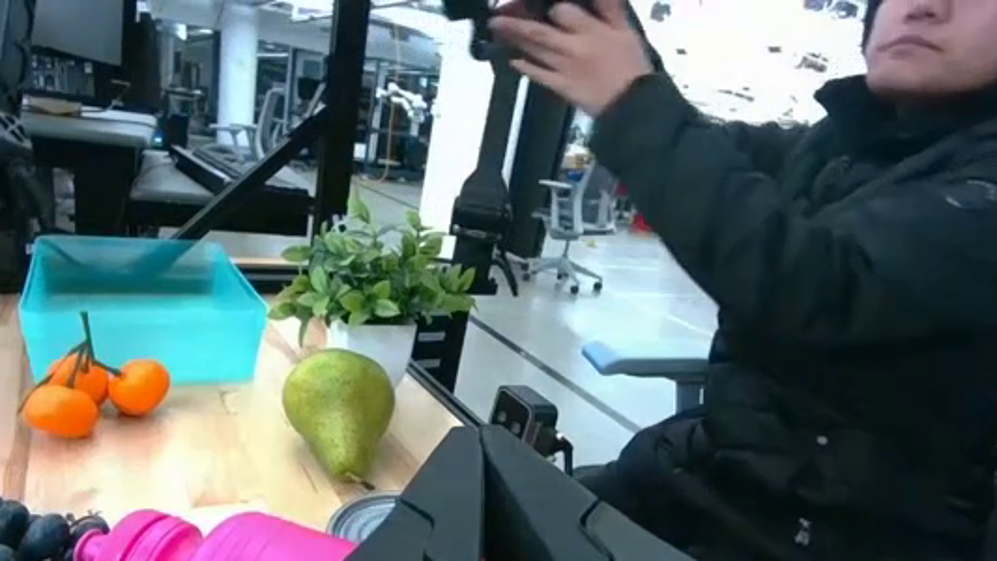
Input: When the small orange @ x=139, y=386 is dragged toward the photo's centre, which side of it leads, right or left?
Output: right
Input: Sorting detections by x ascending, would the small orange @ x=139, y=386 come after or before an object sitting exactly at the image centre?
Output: before
